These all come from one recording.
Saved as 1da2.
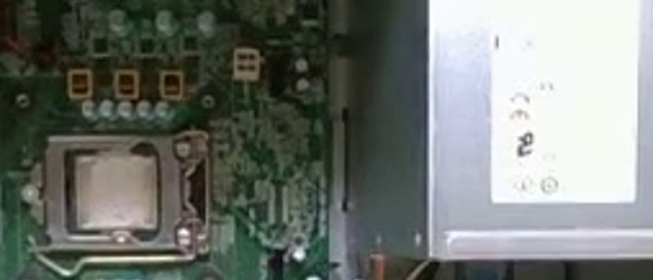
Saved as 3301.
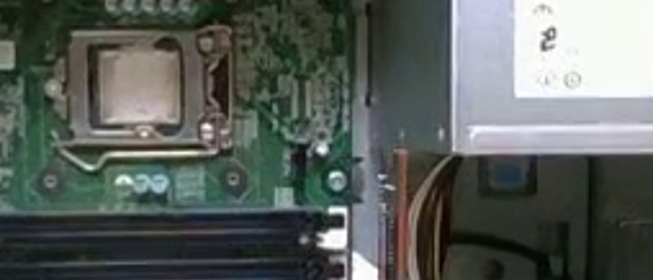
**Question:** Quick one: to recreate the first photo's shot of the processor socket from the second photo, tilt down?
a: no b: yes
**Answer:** a

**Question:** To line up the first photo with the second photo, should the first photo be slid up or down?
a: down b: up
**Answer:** b

